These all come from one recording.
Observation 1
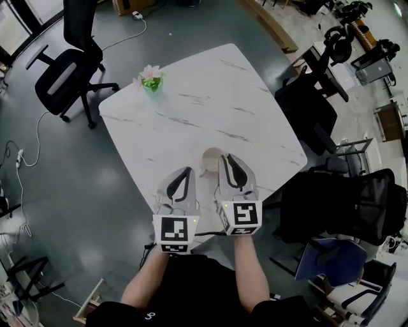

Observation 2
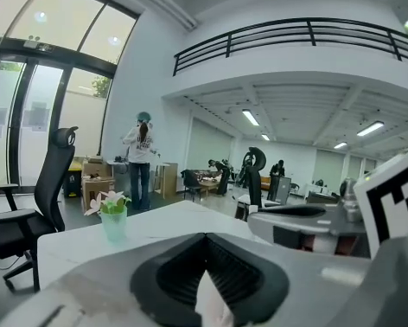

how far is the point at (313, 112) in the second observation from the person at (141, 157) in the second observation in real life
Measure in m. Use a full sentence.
The distance separating the person at (141, 157) in the second observation and the point at (313, 112) in the second observation is roughly 3.96 m.

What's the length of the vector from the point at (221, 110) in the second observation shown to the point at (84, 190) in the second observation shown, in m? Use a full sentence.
distance from the point at (221, 110) in the second observation shown to the point at (84, 190) in the second observation shown is roughly 4.02 m

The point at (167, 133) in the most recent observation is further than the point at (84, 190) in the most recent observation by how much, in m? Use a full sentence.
Relative to the point at (84, 190) in the most recent observation, the point at (167, 133) in the most recent observation is further back by 1.74 m.

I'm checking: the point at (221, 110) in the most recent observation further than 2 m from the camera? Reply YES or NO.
YES

